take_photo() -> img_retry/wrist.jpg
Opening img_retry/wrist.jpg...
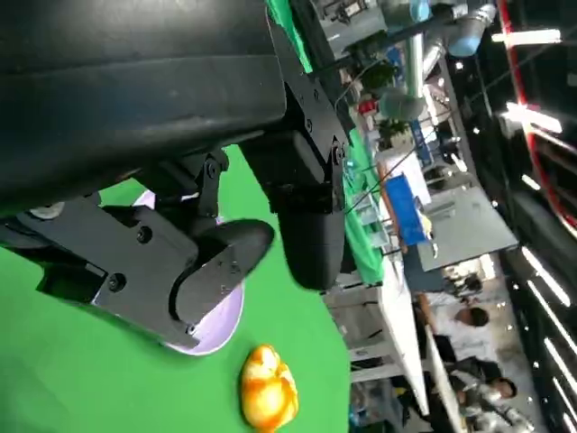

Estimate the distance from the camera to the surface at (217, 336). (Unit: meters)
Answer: 0.42 m
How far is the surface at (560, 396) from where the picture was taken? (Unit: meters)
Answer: 4.19 m
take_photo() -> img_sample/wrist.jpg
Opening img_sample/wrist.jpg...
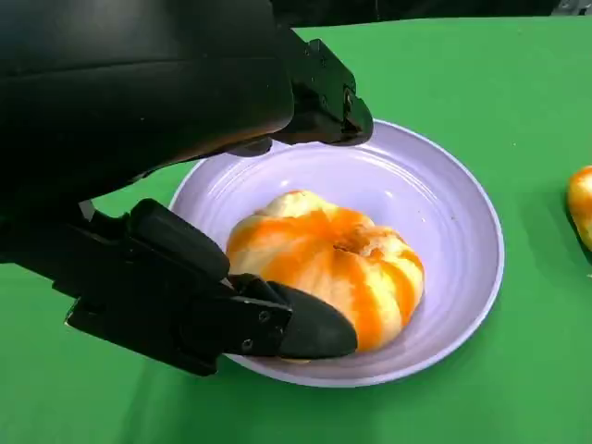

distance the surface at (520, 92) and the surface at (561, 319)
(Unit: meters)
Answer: 0.24 m
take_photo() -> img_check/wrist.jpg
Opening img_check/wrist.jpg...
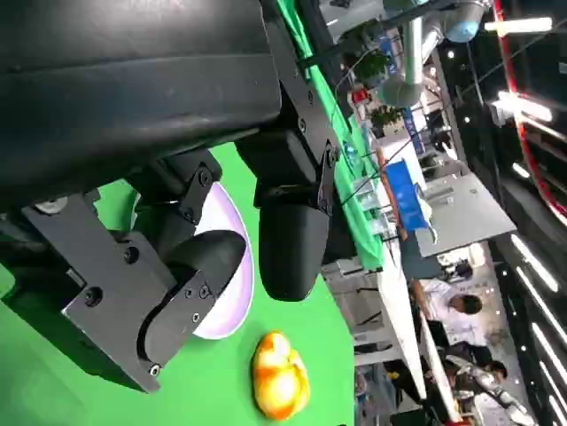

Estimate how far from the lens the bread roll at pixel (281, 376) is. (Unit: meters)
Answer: 0.42 m
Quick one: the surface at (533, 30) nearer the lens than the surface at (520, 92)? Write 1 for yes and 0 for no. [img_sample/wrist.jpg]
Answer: 0
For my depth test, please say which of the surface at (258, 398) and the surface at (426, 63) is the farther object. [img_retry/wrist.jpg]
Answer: the surface at (426, 63)
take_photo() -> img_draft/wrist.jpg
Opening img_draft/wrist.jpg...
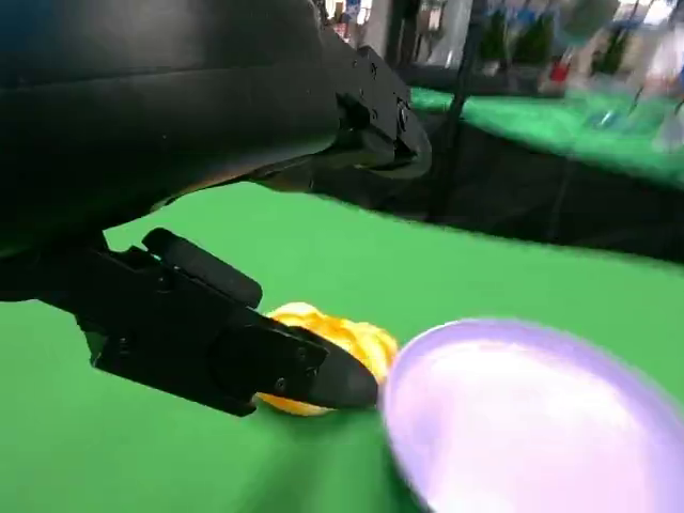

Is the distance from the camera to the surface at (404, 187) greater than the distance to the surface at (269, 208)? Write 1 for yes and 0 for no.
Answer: 1
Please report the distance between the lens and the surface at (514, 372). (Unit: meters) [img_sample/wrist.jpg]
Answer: 0.19 m
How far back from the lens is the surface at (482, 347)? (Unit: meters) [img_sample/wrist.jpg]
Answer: 0.20 m
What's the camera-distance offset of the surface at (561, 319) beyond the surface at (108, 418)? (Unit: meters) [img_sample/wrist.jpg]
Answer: 0.03 m
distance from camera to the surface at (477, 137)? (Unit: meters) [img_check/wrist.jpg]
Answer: 4.67 m
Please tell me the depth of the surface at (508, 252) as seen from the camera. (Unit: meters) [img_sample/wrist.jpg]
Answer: 0.24 m
